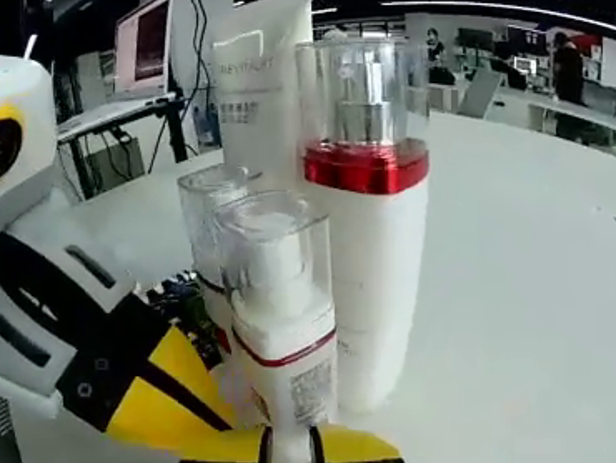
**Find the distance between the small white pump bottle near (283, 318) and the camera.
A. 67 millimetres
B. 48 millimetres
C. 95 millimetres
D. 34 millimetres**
C

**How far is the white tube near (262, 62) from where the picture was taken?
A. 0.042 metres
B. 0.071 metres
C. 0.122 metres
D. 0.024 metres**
C

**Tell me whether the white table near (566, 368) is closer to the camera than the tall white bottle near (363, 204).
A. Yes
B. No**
B

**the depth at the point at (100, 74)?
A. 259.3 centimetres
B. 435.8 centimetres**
B

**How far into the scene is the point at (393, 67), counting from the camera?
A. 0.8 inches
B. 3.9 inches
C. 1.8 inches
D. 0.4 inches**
B

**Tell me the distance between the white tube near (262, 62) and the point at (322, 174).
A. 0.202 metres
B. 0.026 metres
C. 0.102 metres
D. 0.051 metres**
D

